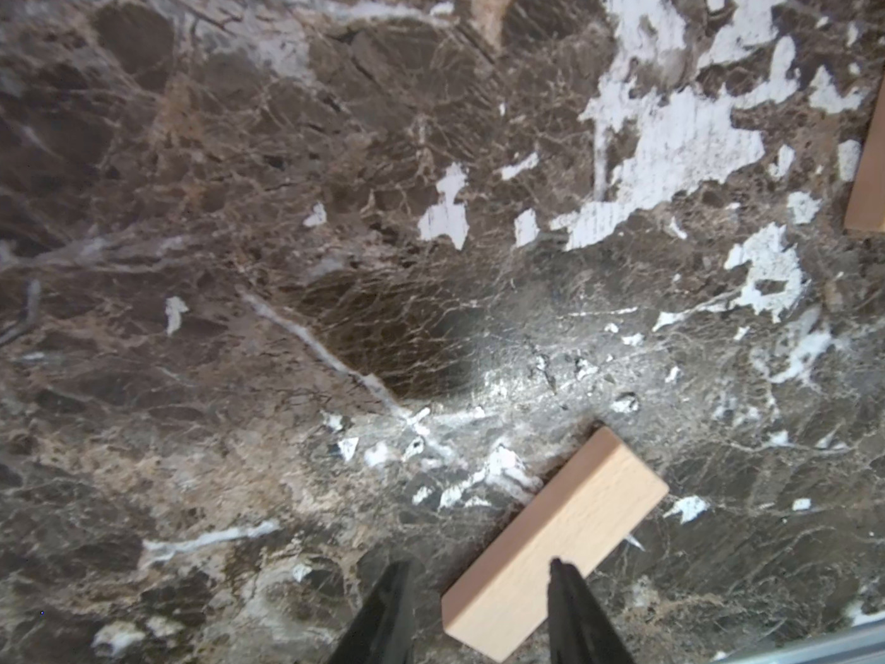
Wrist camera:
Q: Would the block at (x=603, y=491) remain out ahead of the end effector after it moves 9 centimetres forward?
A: No.
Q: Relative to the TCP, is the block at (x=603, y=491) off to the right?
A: Yes.
